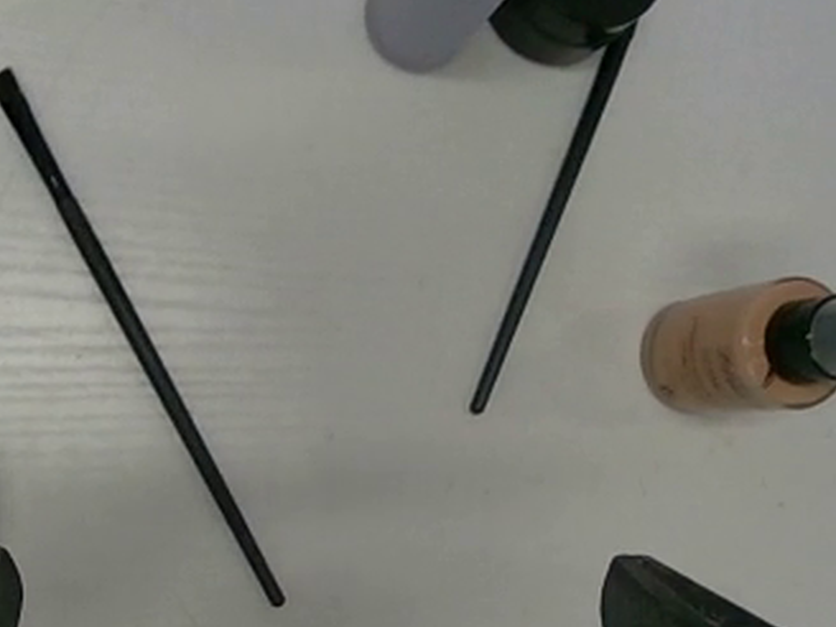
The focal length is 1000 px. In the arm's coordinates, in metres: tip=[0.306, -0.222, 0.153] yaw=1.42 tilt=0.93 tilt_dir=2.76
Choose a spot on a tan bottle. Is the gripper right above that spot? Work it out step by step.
Tan bottle: pixel (737, 347)
Where the gripper would land: (190, 526)
Error right in the picture ≈ 0.139 m
Error up in the picture ≈ 0.048 m
Picture right, in the arm's axes = (cos(yaw), sin(yaw)) = (cos(1.42), sin(1.42)) = (0.150, 0.989)
Picture up, in the arm's axes = (-sin(yaw), cos(yaw)) = (-0.989, 0.150)
Move = error right × picture right + error up × picture up = 0.139 × (0.150, 0.989) + 0.048 × (-0.989, 0.150) = (-0.027, 0.145) m
New position = tip + move = (0.306, -0.222) + (-0.027, 0.145) = (0.279, -0.077) m
Length of the move = √((-0.027)² + 0.145²) = 0.147 m
Lined up (within 0.02 m)? 0.147 ≥ 0.02, so no
